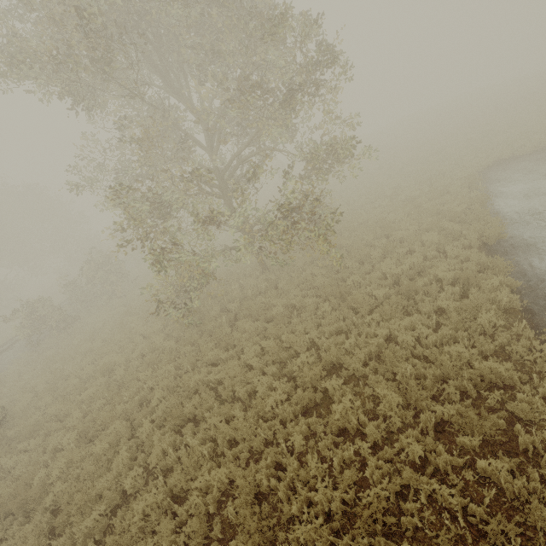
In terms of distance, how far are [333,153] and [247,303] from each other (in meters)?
7.08

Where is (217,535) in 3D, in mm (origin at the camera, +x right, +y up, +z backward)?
(-1062, -5064, -5270)

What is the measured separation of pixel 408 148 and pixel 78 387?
30197 millimetres

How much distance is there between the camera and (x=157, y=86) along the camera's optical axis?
1050 centimetres

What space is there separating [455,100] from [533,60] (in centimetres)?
2584

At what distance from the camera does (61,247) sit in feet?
101

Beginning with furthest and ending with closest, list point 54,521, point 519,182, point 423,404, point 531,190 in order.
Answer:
point 519,182
point 531,190
point 54,521
point 423,404

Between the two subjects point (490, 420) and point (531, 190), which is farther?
point (531, 190)

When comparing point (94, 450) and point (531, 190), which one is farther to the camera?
point (531, 190)

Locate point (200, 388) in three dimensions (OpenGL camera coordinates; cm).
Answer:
(-229, -367, -867)

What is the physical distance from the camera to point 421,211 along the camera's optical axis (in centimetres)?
1327

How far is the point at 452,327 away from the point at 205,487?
23.7 feet

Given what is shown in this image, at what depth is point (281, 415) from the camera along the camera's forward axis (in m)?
6.93

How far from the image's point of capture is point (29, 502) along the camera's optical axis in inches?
286

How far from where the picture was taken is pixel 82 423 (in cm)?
921

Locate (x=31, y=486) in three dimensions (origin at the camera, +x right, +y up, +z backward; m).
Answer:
(-7.02, -6.22, -7.95)

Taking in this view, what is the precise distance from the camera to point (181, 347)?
11352mm

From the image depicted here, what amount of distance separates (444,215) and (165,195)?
12.2 m

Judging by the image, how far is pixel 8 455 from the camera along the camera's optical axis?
9375mm

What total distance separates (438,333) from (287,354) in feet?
14.1

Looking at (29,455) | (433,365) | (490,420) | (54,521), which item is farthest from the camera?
(29,455)

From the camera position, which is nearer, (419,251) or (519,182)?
(419,251)

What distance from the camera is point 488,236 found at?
9.45 metres
